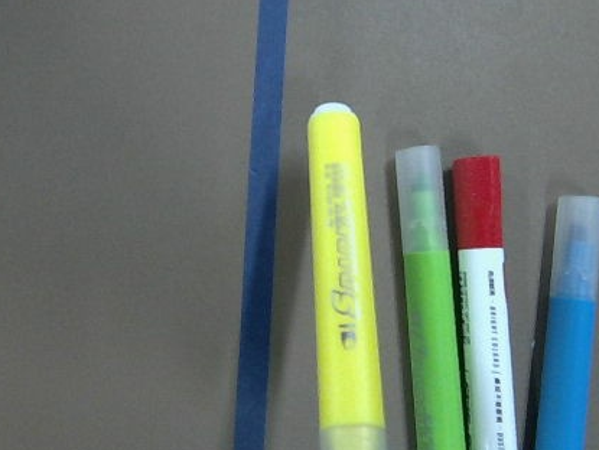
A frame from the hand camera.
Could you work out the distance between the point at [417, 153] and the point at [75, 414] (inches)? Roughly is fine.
My estimate is 6 in.
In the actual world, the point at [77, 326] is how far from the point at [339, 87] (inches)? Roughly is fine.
They're about 5 in apart.
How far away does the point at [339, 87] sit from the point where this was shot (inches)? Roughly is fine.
Close to 9 in.
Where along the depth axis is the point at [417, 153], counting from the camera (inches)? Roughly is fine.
That's 9 in.
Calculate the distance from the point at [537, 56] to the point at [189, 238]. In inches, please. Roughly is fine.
I'd say 6 in.
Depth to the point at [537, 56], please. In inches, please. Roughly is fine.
The point at [537, 56] sits about 9 in away.
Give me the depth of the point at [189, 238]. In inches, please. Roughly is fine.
It's roughly 9 in from the lens.
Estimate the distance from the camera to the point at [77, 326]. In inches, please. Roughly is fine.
It's 9 in away.
